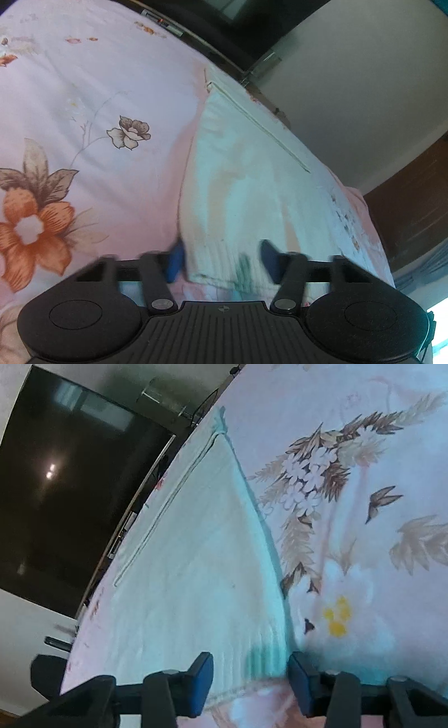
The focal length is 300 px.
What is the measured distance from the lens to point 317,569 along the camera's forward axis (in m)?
0.16

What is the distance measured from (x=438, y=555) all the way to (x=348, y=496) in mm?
71

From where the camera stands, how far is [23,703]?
2700 mm

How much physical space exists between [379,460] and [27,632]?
260.0 centimetres

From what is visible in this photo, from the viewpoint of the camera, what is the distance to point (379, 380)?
186mm

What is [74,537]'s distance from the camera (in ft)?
4.31

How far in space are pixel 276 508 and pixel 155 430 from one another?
1.01 metres

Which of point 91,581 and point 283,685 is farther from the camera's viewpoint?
point 91,581

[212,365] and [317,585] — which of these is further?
[212,365]

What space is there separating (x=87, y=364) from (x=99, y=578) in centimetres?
106.9

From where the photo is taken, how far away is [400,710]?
6.0 cm

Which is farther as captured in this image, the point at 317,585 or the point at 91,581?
the point at 91,581

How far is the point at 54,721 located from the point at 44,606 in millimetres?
1797

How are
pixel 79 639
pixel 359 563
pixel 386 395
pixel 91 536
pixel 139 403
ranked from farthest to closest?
pixel 91 536 > pixel 139 403 > pixel 79 639 > pixel 386 395 > pixel 359 563

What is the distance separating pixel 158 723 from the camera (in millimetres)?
63

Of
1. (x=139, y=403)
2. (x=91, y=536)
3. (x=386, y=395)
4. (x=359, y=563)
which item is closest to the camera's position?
(x=359, y=563)

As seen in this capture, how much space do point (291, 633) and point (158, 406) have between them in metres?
1.22

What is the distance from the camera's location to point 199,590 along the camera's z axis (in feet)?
0.88

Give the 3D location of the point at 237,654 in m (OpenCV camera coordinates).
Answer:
(0.007, 0.067, 0.179)

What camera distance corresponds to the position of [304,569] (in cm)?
16.8

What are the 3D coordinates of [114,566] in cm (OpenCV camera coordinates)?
(-28.8, 4.7, 76.8)

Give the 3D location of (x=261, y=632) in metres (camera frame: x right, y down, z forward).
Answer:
(0.021, 0.050, 0.171)

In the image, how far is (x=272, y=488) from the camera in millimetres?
244
